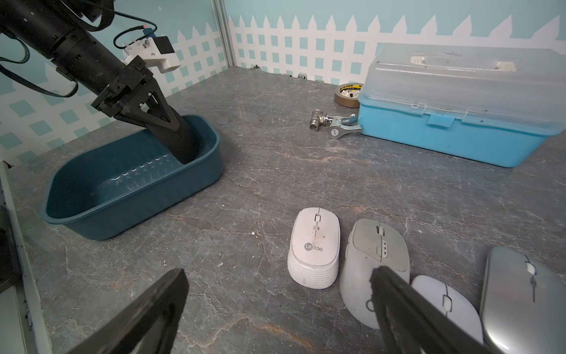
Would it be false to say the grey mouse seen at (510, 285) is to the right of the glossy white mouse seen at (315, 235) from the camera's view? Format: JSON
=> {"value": "no"}
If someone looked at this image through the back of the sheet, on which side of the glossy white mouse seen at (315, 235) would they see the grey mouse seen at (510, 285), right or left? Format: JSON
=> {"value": "left"}
